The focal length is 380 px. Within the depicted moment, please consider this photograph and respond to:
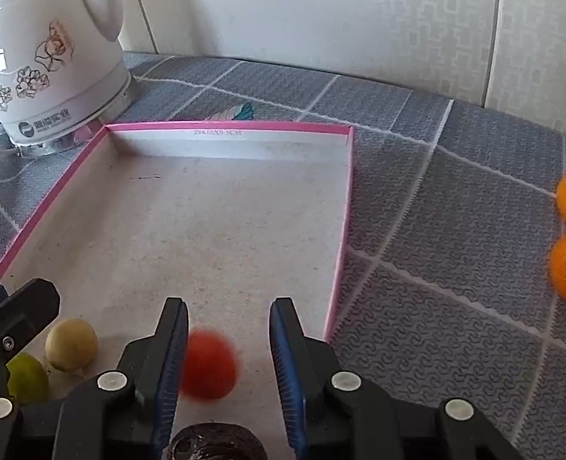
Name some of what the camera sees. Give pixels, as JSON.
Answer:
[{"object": "red fruit", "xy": [210, 364]}, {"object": "tray", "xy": [340, 206]}]

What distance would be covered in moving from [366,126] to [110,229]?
0.651 feet

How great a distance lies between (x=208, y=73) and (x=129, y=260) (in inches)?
9.18

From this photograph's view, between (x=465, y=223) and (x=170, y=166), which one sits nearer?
(x=465, y=223)

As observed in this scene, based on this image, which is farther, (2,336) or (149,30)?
(149,30)

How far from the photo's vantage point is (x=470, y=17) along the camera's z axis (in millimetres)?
238

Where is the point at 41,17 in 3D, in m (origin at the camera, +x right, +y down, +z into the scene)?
(-0.200, -0.180, 0.238)

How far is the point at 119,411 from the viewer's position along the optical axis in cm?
7.0

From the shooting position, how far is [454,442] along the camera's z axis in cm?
6.3

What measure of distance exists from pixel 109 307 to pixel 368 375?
141 mm

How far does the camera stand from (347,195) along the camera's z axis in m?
0.189

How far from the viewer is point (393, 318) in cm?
17.8

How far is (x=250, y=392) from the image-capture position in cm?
16.0

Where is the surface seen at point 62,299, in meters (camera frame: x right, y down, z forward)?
(-0.131, 0.044, 0.200)

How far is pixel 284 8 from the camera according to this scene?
314mm

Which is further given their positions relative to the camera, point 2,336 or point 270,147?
point 270,147

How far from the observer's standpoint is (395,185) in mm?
233

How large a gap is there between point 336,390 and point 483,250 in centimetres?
15.6
